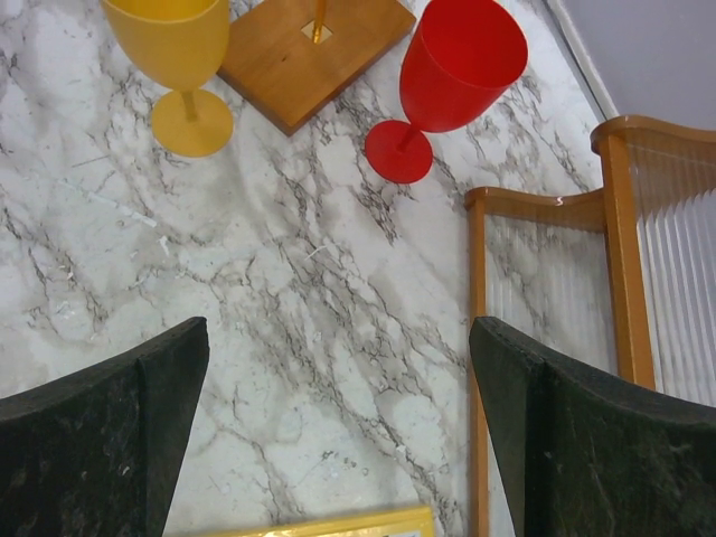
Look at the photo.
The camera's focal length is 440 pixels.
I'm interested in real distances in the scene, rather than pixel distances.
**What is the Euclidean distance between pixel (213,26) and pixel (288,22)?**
They're about 0.205 m apart.

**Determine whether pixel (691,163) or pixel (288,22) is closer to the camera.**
Pixel (691,163) is closer to the camera.

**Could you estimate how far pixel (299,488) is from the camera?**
0.358 m from the camera.

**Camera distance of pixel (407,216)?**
Looks like 0.448 m.

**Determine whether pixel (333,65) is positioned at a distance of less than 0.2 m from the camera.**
No

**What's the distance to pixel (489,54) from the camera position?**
Its depth is about 0.340 m.

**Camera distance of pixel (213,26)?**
Its depth is about 0.275 m.

